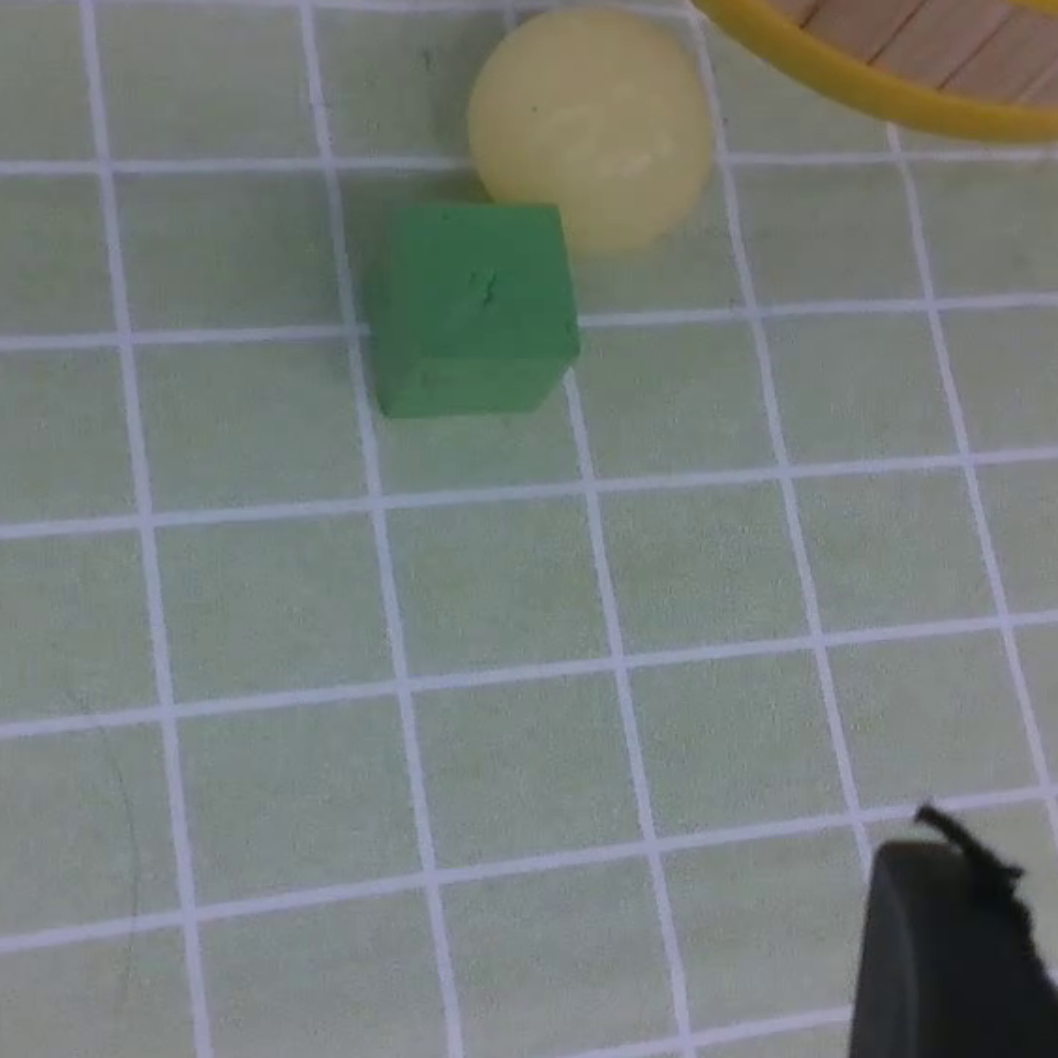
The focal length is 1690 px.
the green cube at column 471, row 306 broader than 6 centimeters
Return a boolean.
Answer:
false
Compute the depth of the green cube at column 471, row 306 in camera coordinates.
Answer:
33.9 centimeters
